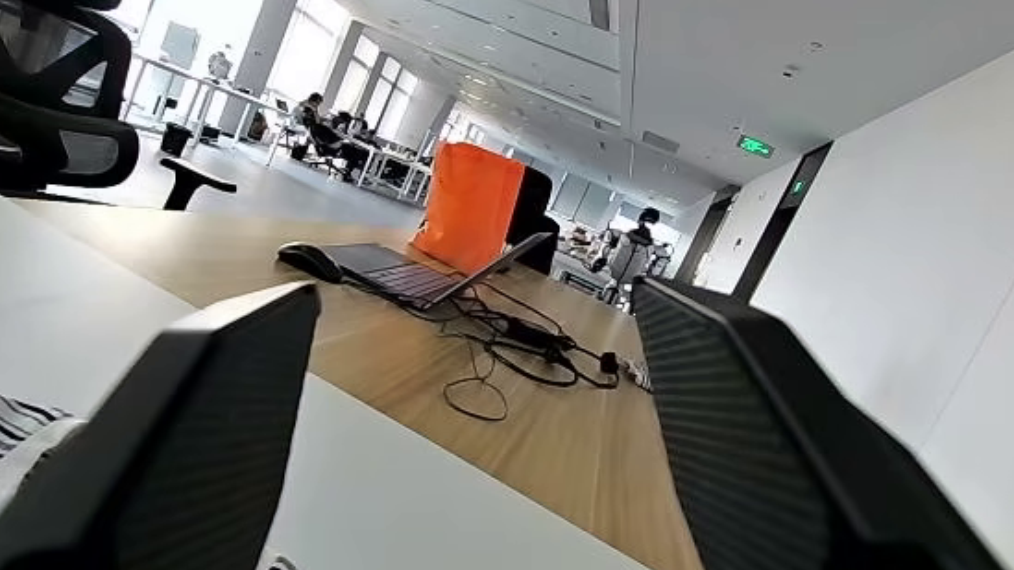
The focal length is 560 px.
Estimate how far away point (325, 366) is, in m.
0.53
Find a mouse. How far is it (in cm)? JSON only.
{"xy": [311, 261], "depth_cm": 76.5}
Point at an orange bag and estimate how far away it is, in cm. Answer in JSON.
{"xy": [475, 179], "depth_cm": 120.2}
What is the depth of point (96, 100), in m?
1.40
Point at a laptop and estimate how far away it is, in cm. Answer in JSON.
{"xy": [368, 262], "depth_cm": 88.8}
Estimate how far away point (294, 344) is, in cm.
8.9
